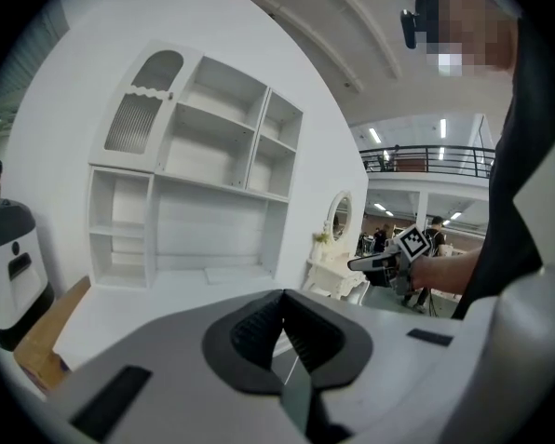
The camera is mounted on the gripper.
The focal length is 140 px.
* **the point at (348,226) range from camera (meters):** 1.79
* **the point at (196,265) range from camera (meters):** 0.78
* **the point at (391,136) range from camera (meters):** 3.48
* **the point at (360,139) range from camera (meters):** 4.37
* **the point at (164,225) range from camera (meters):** 0.66
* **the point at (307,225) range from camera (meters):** 1.32
